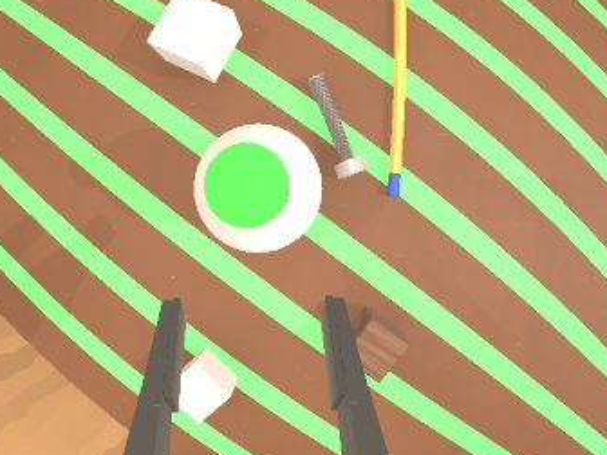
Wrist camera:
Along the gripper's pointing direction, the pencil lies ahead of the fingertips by 15.1 cm.
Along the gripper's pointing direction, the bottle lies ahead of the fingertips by 3.8 cm.
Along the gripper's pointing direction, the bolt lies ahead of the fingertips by 13.5 cm.
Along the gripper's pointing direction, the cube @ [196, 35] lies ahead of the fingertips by 16.1 cm.
